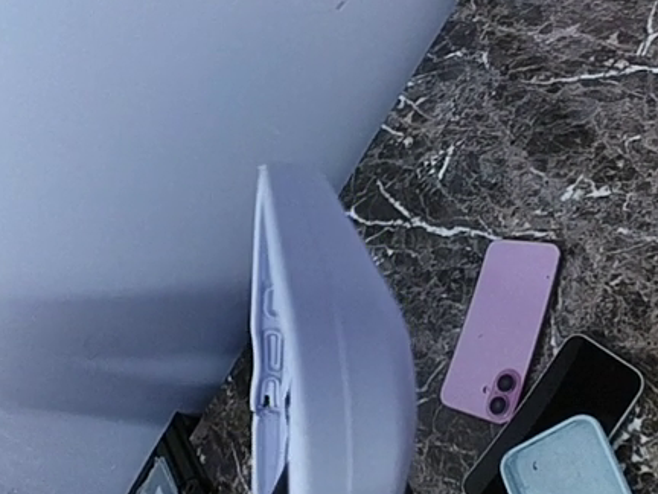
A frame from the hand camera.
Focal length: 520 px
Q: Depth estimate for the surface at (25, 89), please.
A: Approx. 460mm.
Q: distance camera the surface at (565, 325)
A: Approx. 359mm.
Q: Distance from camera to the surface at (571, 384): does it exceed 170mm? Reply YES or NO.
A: YES.
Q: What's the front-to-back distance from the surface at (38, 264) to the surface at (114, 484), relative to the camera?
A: Approx. 138mm.
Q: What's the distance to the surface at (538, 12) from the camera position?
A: Approx. 501mm.
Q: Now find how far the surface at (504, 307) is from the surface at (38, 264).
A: Approx. 483mm.
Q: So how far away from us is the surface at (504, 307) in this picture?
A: Approx. 398mm.
